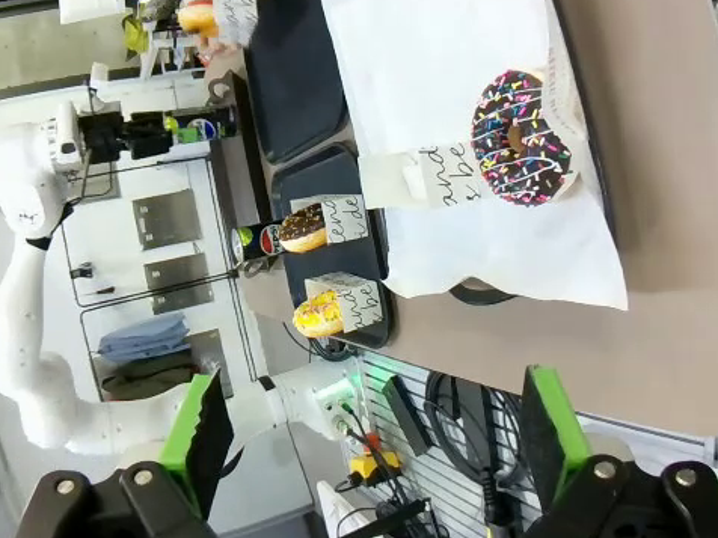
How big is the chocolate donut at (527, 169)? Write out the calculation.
Physical size ~ 8.6 cm
Edges: (492, 83), (542, 202)
Size in pixels = sqrt((542 - 492)**2 + (202 - 83)**2) = 129 px
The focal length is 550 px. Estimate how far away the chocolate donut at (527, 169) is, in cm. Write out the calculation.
Depth = focal length * physical size / size in pixels = 550 * 8.6 / 129 = 36.7 cm
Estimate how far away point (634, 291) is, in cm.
33.3
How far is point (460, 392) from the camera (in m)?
0.79
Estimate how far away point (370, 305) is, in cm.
64.6
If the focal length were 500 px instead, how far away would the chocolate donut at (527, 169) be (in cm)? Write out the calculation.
Depth = focal length * physical size / size in pixels = 500 * 8.6 / 129 = 33.3 cm
